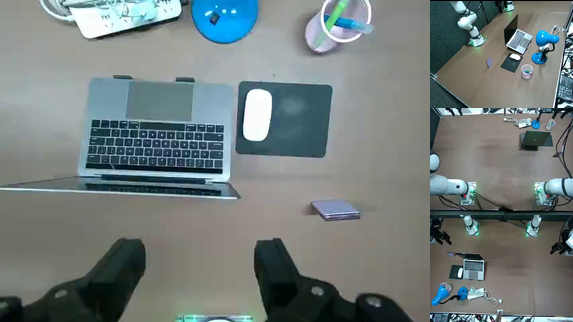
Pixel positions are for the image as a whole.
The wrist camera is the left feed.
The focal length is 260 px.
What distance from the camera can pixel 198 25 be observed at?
54.8cm

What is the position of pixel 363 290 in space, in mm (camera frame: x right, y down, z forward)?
(374, 326, 659)

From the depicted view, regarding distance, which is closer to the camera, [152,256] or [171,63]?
[171,63]

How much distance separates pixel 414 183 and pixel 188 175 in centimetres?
53.1

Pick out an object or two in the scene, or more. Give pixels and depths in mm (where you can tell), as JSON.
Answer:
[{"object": "lilac phone", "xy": [336, 211], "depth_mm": 549}, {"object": "silver laptop", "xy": [159, 134], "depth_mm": 530}, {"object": "white power strip", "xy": [128, 17], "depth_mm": 517}, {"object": "white mouse", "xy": [256, 114], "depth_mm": 562}, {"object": "small clear cup", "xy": [337, 22]}]

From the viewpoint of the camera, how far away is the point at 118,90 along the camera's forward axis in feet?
1.773

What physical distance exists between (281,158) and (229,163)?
150 millimetres

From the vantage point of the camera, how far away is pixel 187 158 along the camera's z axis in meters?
0.524

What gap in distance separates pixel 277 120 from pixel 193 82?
205mm

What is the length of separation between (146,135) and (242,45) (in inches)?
11.24

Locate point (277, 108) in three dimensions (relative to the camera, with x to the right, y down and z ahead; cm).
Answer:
(13.6, -12.5, 58.4)

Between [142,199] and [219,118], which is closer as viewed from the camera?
[219,118]

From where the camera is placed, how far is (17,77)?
0.578m

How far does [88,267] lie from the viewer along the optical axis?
2.157 ft

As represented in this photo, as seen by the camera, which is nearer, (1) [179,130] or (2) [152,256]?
(1) [179,130]

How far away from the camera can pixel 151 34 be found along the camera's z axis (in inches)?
22.09

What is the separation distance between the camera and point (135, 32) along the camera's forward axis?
56.1cm

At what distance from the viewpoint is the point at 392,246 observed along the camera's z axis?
0.637 metres
